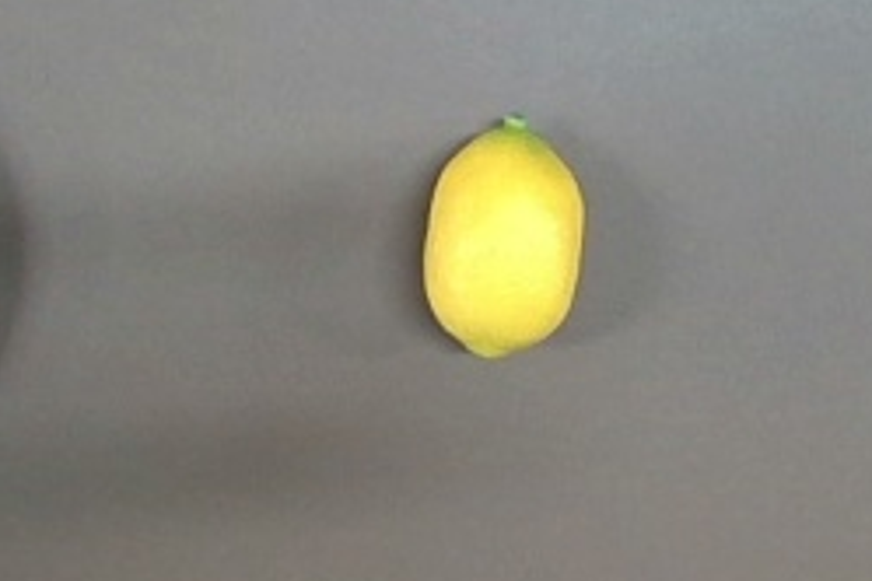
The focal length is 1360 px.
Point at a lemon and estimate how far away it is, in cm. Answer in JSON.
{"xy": [509, 194], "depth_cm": 50.7}
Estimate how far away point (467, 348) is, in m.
0.571
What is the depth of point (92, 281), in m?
0.566
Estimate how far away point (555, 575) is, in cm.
59.2
